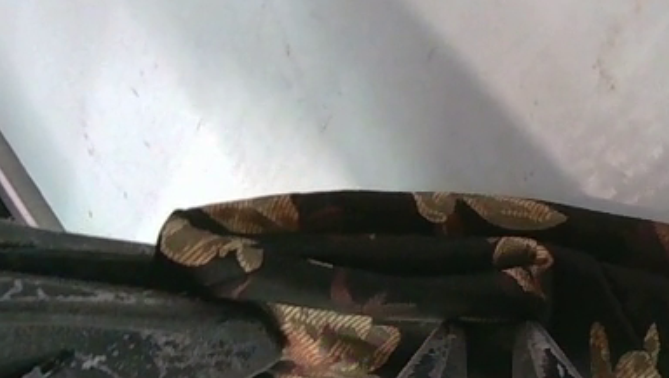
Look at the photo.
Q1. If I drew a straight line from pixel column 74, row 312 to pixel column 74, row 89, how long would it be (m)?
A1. Close to 0.146 m.

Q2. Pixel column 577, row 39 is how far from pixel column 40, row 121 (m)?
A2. My estimate is 0.208 m.

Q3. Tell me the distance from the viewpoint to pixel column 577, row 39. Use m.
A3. The depth is 0.131 m.

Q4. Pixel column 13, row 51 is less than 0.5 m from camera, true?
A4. Yep

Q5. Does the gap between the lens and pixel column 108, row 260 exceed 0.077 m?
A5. Yep

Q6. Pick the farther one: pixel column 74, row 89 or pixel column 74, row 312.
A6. It would be pixel column 74, row 89.

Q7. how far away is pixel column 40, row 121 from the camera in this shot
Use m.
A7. Close to 0.284 m.

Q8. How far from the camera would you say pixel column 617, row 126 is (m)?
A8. Estimated at 0.129 m.

